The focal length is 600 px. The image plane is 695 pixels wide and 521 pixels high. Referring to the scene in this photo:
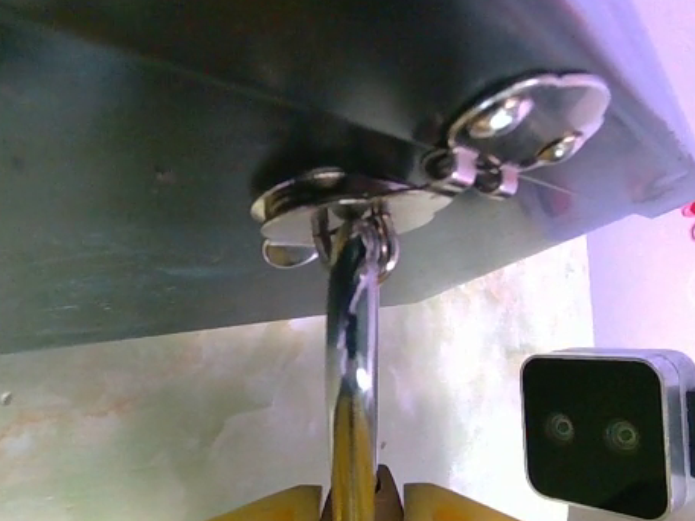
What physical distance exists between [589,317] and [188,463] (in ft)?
1.444

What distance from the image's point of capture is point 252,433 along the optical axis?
0.183 meters

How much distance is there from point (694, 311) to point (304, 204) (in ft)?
1.868

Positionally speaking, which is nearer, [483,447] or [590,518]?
[590,518]

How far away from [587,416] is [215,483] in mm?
106

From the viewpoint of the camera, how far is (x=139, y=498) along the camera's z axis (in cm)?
14.9

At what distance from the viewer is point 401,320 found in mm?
263

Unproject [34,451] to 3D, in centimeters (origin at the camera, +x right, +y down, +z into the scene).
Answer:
(-6.9, 4.2, 13.0)

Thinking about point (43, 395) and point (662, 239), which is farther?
point (662, 239)

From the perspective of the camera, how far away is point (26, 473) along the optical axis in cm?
12.8

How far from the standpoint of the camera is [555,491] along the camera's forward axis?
166mm

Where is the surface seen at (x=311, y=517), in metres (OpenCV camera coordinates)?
(-0.005, 0.034, 0.077)

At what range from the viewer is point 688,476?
0.486ft

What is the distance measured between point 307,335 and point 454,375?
116 millimetres

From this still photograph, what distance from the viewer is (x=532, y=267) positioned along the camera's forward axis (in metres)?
0.413

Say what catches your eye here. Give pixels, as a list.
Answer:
- hasp (512, 118)

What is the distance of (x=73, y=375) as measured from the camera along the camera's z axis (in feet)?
0.459

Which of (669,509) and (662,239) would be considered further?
(662,239)
